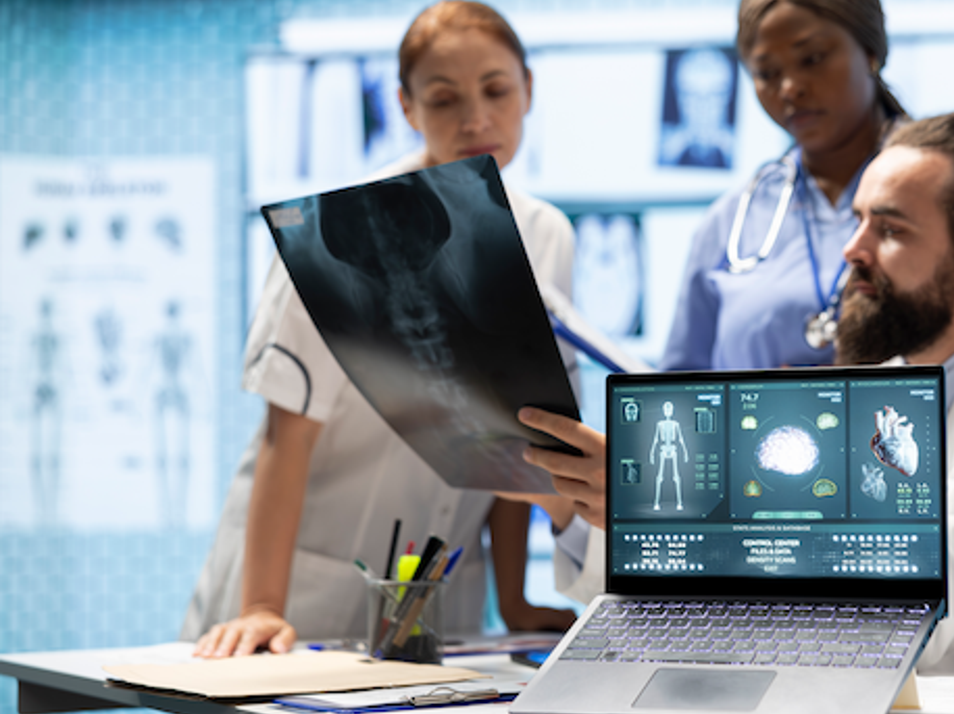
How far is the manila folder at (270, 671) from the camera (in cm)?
125.9
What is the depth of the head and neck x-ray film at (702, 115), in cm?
313.3
